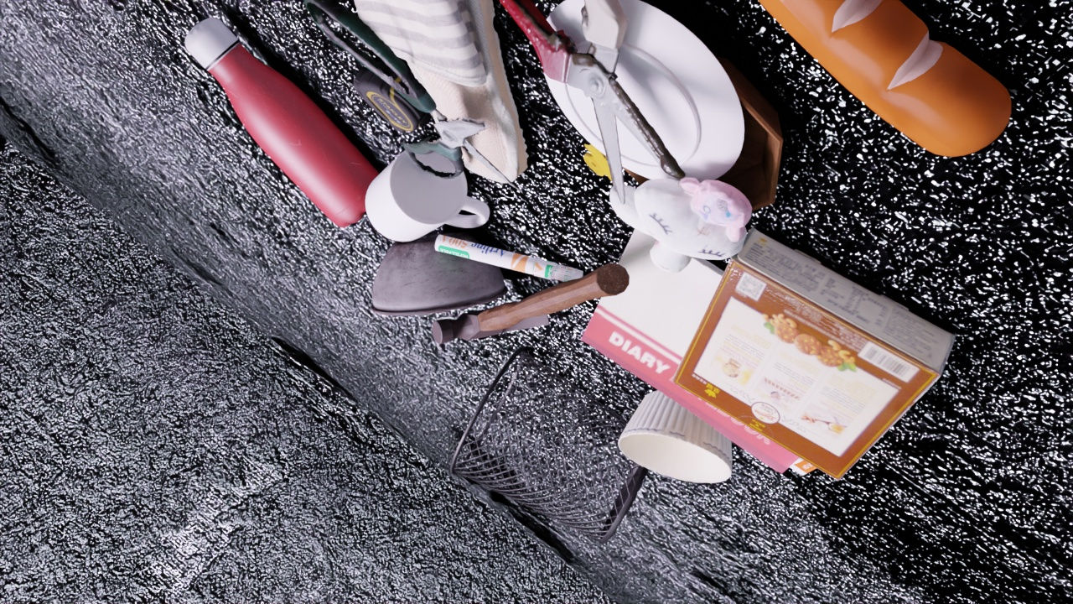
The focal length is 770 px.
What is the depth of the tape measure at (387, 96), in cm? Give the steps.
Edge pixels: (353, 78), (419, 126)
Physical size parallel to the image plane ~ 6.8 cm
Size in the image = sqrt((419 - 353)**2 + (126 - 78)**2) = 82 px
Depth = focal length * physical size / size in the image = 770 * 6.8 / 82 = 63.9 cm
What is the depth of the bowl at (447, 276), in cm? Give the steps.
Edge pixels: (372, 296), (503, 275)
Physical size parallel to the image plane ~ 14.0 cm
Size in the image = sqrt((503 - 372)**2 + (296 - 275)**2) = 133 px
Depth = focal length * physical size / size in the image = 770 * 14.0 / 133 = 81.1 cm
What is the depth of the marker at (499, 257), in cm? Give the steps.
Edge pixels: (434, 240), (581, 278)
Physical size parallel to the image plane ~ 14.5 cm
Size in the image = sqrt((581 - 434)**2 + (278 - 240)**2) = 152 px
Depth = focal length * physical size / size in the image = 770 * 14.5 / 152 = 73.5 cm
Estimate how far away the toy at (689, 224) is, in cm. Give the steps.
Edge pixels: (611, 206), (751, 207)
Physical size parallel to the image plane ~ 8.7 cm
Size in the image = sqrt((751 - 611)**2 + (207 - 206)**2) = 140 px
Depth = focal length * physical size / size in the image = 770 * 8.7 / 140 = 47.8 cm
